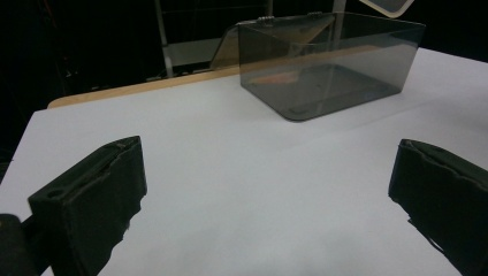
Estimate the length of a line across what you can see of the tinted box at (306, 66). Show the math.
Real span: about 25.9 cm
Edge pixels: (239, 73), (414, 57)
Span in pixels = sqrt((414 - 239)^2 + (73 - 57)^2) = 176 px
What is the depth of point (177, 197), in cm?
22.3
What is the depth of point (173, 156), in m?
0.271
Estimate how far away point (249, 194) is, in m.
0.224
